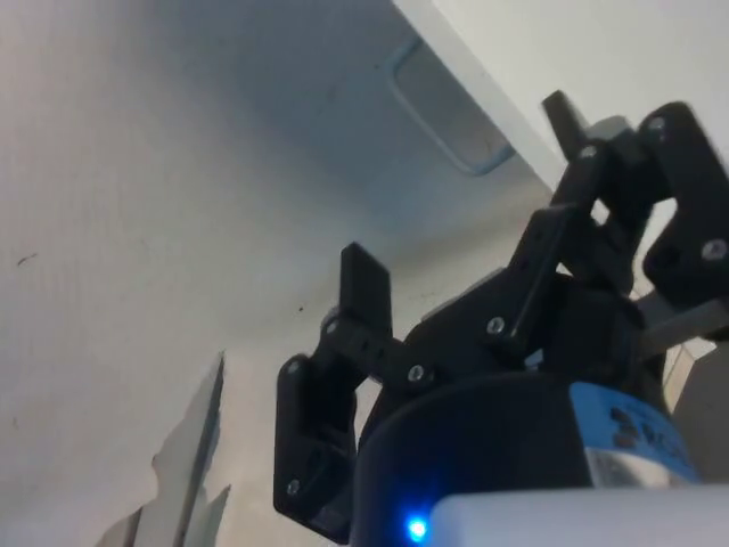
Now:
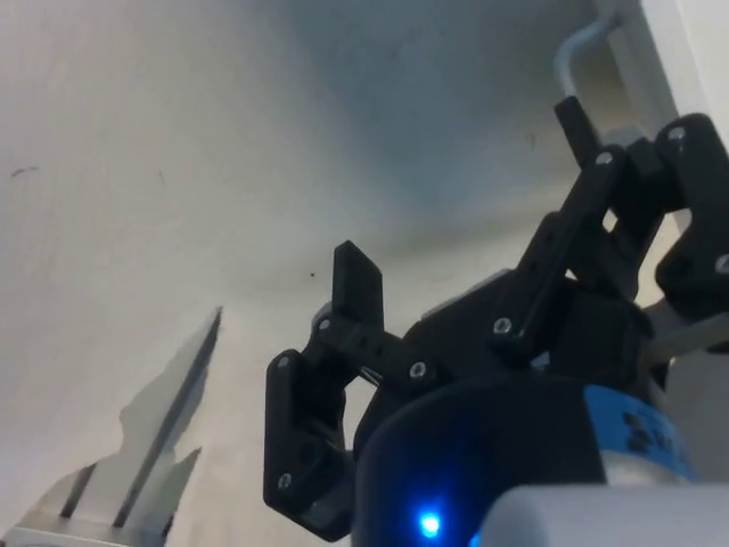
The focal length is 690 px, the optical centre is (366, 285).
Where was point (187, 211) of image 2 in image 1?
[174, 268]
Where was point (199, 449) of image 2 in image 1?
[229, 486]
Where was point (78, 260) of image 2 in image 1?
[87, 328]
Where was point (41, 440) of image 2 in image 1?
[87, 494]
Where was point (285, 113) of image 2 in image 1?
[244, 165]
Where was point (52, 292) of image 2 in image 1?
[71, 359]
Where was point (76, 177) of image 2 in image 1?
[71, 255]
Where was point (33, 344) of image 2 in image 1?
[64, 408]
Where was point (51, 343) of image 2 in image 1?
[79, 405]
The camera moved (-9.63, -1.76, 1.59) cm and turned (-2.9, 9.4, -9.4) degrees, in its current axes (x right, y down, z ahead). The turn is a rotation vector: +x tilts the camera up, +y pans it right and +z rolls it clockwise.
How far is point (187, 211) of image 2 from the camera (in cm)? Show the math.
In image 1: (174, 268)
Lens distortion: small
With the camera's turn undone = (174, 268) rotated by (2.9, -9.4, 9.4) degrees = (53, 188)
Parallax in x = 53 − 187 = -134 px
Pixels from centre = 53 − 366 = -313 px
Depth = (focal length × move right − pixels from centre × move ahead) / parallax = (690 × (-9.63) − (-313) × 1.59) / (-134) = (-6644.7 − (-497.67)) / (-134) = -6147.03 / (-134) = 45.9 cm
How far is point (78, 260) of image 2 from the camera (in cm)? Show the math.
In image 1: (87, 328)
Lens distortion: small
With the camera's turn undone = (87, 328) rotated by (2.9, -9.4, 9.4) degrees = (-56, 235)
Parallax in x = -56 − 78 = -134 px
Pixels from centre = -56 − 366 = -422 px
Depth = (focal length × move right − pixels from centre × move ahead) / parallax = (690 × (-9.63) − (-422) × 1.59) / (-134) = (-6644.7 − (-670.98)) / (-134) = -5973.72 / (-134) = 44.6 cm
